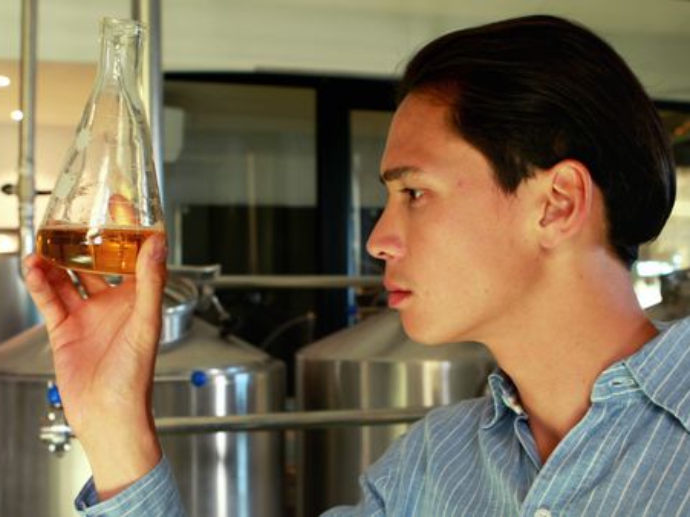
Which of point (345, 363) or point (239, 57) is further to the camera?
point (239, 57)

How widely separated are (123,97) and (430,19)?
3187mm

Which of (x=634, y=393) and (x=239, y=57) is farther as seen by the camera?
(x=239, y=57)

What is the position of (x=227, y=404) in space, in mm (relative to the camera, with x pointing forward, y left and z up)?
(1794, 220, -273)

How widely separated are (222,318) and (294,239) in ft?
7.10

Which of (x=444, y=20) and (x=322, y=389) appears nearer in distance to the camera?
(x=322, y=389)

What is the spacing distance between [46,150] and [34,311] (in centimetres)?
84

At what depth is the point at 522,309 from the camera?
832 millimetres

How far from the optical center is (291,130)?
4.28m

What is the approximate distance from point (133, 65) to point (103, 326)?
0.78 feet

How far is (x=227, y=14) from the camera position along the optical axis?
3706 mm

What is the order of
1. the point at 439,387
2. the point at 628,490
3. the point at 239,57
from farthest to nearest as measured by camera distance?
the point at 239,57 > the point at 439,387 > the point at 628,490

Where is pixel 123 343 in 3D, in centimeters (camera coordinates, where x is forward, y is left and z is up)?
(84, 19, -7)

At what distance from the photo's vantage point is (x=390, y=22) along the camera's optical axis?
3.86 metres

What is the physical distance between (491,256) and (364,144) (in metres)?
3.46

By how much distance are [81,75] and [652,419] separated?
3223 mm

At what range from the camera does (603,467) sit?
0.76 metres

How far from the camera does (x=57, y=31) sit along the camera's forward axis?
346cm

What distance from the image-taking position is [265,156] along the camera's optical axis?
4.28 m

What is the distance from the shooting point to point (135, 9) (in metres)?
1.96

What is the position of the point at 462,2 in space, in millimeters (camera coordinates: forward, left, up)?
(3900, -472, 1029)

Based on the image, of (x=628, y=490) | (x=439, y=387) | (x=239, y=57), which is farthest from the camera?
(x=239, y=57)

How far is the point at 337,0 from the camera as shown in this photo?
3.75 m
